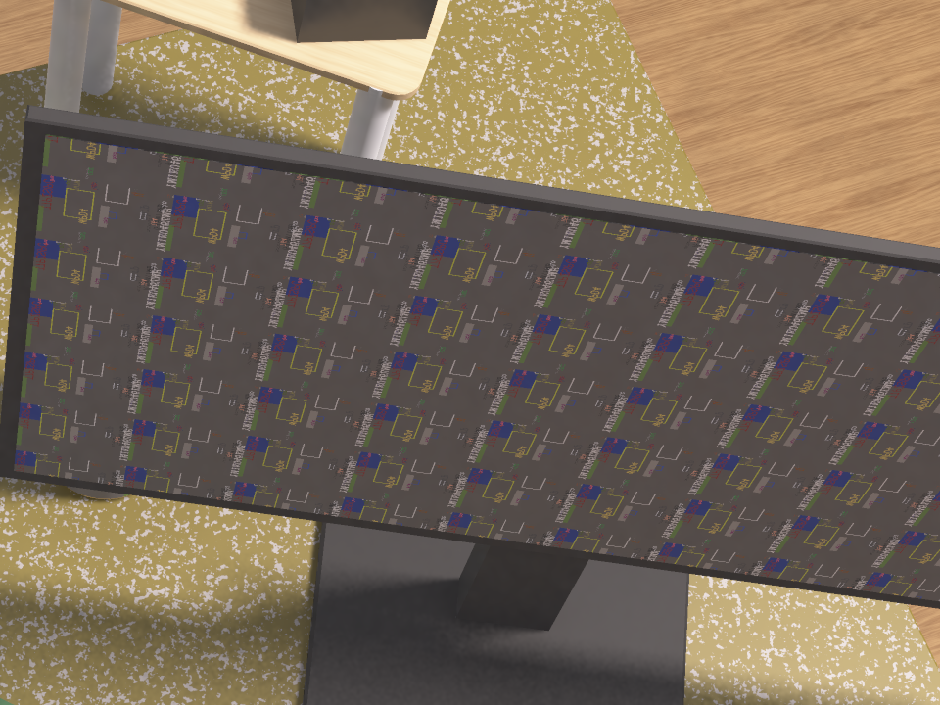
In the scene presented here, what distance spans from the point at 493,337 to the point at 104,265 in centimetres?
18.2

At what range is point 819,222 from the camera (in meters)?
2.800

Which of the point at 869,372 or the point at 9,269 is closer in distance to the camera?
the point at 869,372

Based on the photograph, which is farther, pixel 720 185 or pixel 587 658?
pixel 720 185

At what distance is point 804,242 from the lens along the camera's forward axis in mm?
1241

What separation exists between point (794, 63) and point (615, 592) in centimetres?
127.7

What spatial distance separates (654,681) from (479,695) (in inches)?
4.11

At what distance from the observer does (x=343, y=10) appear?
1.542 metres

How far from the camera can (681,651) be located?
66.53 inches

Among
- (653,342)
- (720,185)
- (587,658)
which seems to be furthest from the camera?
(720,185)

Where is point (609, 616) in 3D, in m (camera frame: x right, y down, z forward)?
(0.082, 0.154, 1.692)

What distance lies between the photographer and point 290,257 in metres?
1.285

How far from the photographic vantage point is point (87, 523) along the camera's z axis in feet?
5.479

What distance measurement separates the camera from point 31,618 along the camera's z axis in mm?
1639

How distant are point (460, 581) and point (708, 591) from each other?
6.06 inches

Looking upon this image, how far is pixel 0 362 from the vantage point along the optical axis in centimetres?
170.5

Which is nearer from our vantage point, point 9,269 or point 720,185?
point 9,269

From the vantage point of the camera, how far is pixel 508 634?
5.496 feet

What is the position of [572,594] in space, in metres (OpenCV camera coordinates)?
(0.060, 0.142, 1.693)

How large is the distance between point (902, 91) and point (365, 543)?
4.430 feet

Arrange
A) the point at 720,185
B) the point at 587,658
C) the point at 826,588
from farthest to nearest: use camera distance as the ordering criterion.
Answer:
the point at 720,185
the point at 587,658
the point at 826,588

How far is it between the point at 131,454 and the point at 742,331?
347 mm

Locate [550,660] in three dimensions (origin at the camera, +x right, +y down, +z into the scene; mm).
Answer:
(47, 178, 1673)
